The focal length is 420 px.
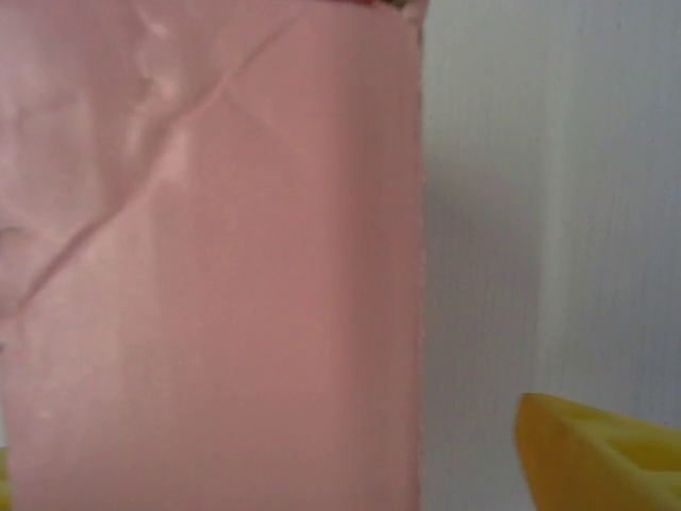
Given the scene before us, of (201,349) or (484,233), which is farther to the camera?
(484,233)

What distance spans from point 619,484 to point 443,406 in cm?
8.8

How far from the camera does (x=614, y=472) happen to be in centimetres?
6.2

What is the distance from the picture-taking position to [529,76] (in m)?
0.132

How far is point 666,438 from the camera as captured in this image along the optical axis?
70 millimetres

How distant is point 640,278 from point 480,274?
5.7cm

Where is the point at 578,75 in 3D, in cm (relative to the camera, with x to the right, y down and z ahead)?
(7.6, -5.8, 13.2)

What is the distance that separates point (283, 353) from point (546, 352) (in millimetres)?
127

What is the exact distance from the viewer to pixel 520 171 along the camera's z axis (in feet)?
0.446

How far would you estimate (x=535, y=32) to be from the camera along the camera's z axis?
13.0cm

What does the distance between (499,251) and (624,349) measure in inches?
2.34

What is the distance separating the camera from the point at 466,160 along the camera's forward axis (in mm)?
134

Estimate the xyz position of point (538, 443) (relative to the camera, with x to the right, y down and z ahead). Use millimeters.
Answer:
(41, 39, 85)

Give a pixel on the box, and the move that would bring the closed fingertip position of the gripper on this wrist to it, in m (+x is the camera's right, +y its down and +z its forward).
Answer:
[214, 277], offset (-0.015, -0.033, -0.047)

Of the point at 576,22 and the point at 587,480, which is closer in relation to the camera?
the point at 587,480

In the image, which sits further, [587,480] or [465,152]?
[465,152]

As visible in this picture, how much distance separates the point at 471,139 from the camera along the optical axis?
0.134m

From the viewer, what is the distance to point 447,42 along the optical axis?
12.9 centimetres
